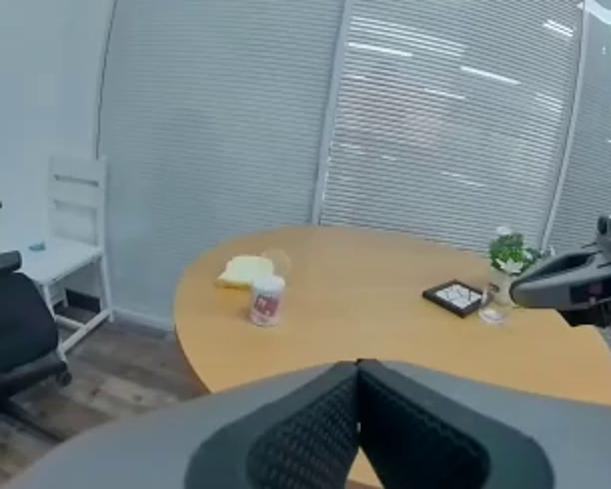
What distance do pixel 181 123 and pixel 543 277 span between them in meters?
1.37

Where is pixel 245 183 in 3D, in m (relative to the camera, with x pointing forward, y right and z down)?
(1.271, -0.259, -0.257)

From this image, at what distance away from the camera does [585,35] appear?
2.642 feet

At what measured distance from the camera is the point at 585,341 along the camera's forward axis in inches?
19.25

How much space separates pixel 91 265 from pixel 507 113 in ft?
6.92

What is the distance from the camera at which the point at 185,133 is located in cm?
123.4

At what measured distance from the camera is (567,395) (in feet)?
1.17

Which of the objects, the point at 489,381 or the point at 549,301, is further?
the point at 489,381

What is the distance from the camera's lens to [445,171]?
44.46 inches

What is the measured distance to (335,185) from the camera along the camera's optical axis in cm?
122.3

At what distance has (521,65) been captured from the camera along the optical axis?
3.033 ft

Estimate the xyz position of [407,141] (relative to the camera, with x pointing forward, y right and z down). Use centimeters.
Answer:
(111.5, 40.7, -41.3)

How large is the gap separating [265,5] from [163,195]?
0.94 m

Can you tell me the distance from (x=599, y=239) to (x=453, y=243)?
1.06m

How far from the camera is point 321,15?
1.00 metres

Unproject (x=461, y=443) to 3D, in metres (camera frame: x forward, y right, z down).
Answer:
(0.059, 0.034, 0.047)

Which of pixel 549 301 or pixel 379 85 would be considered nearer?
pixel 549 301

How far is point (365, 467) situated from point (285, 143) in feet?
3.72

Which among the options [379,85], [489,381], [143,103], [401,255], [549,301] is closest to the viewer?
[549,301]

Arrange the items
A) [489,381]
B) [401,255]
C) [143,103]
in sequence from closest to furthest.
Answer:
[489,381] → [401,255] → [143,103]

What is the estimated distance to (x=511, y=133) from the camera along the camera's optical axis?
3.374 feet

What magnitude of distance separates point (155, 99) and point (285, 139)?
2.063 feet

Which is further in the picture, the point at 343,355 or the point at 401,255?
the point at 401,255
